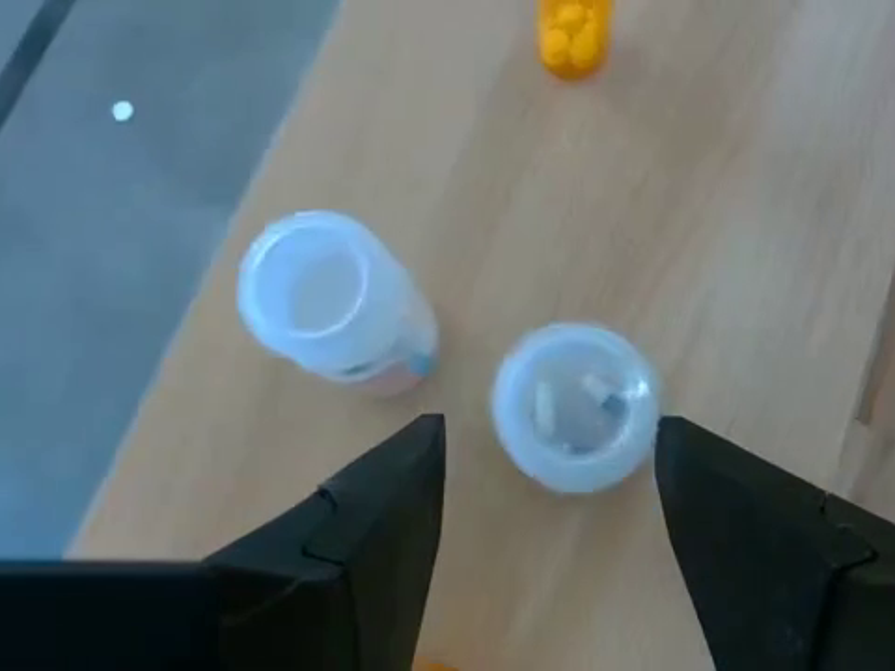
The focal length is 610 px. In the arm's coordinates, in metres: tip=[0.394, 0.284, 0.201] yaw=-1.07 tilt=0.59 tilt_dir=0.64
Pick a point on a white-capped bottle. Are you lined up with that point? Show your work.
White-capped bottle: pixel (575, 405)
Spot straight below the gripper: (564, 460)
Gap right in the image ≈ 0.004 m
Gap up in the image ≈ 0.015 m
Image right, in the arm's axes = (cos(yaw), sin(yaw)) = (cos(-1.07), sin(-1.07)) = (0.480, -0.877)
Image up, in the arm's axes = (-sin(yaw), cos(yaw)) = (0.877, 0.480)
Move = gap right · image right + gap up · image up = 0.004 · (0.480, -0.877) + 0.015 · (0.877, 0.480) = (0.015, 0.004) m
Goal = tip + move = (0.394, 0.284) + (0.015, 0.004) = (0.409, 0.288) m
Length of the move = √(0.015² + 0.004²) = 0.016 m
Lined up (within 0.02 m)? 0.016 < 0.02, so yes
